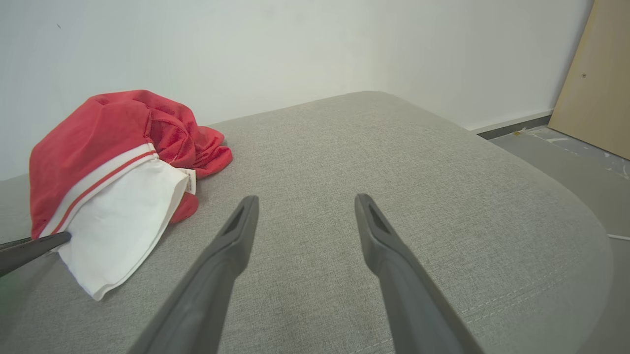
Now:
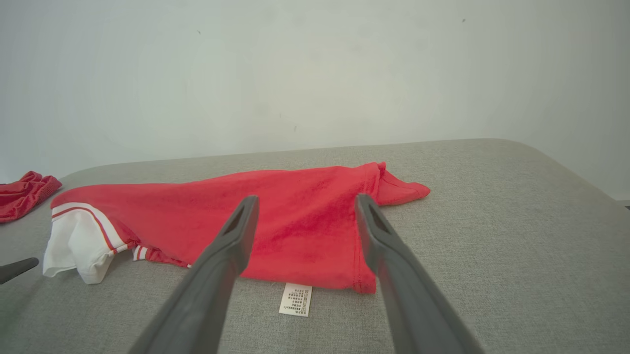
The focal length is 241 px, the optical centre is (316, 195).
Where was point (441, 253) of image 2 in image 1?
[297, 167]
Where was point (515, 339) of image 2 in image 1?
[343, 204]
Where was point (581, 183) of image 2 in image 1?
[410, 108]
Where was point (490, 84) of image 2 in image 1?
[349, 48]
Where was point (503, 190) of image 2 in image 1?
[351, 121]
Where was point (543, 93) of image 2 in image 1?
[391, 51]
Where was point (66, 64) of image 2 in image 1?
out of view
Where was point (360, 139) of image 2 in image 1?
[252, 113]
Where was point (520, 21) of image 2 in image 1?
out of view
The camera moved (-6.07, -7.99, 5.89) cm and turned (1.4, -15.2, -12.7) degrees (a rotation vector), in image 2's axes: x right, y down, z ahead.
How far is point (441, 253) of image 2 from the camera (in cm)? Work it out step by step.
In image 1: (297, 167)
Lens distortion: small
With the camera's turn undone = (297, 167) rotated by (-1.4, 15.2, 12.7) degrees = (367, 176)
Disparity in y = 176 - 253 = -77 px
Pixels from centre = 176 - 195 = -19 px
Depth = (focal length * move down - pixels from centre * move ahead) / disparity = (241 * (-7.99) - (-19) * 5.89) / (-77) = (-1925.59 - (-111.91)) / (-77) = -1813.68 / (-77) = 23.6 cm
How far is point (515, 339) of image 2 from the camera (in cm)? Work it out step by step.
In image 1: (343, 204)
Lens distortion: too large to triangulate
Depth by eye ≈ 17.1 cm
